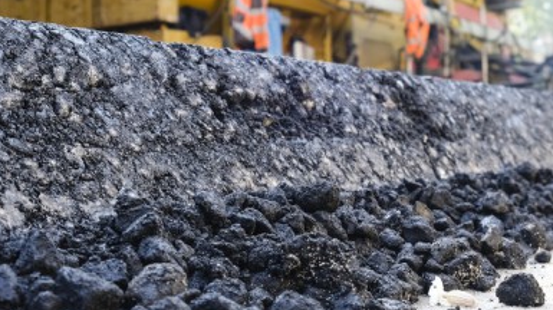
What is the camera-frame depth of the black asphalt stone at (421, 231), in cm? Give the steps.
Opposite edges: (401, 231), (436, 231)
True span parallel to the image plane ~ 9.8 cm
Apparent span = 436 - 401 = 35 px
Focal length ~ 810 px
Distance = focal length * true span / apparent span = 810 * 9.8 / 35 = 226.8 cm
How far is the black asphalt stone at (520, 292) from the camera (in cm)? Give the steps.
Opposite edges: (495, 292), (544, 292)
True span parallel to the image plane ~ 11.4 cm
Apparent span = 544 - 495 = 49 px
Distance = focal length * true span / apparent span = 810 * 11.4 / 49 = 188.4 cm
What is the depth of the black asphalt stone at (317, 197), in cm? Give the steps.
Opposite edges: (292, 198), (341, 196)
True span parallel to the image plane ~ 13.0 cm
Apparent span = sqrt((341 - 292)**2 + (198 - 196)**2) = 49 px
Distance = focal length * true span / apparent span = 810 * 13.0 / 49 = 214.9 cm
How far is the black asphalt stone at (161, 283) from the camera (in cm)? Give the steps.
Opposite edges: (127, 289), (186, 274)
True span parallel to the image plane ~ 11.3 cm
Apparent span = sqrt((186 - 127)**2 + (289 - 274)**2) = 61 px
Distance = focal length * true span / apparent span = 810 * 11.3 / 61 = 150.0 cm
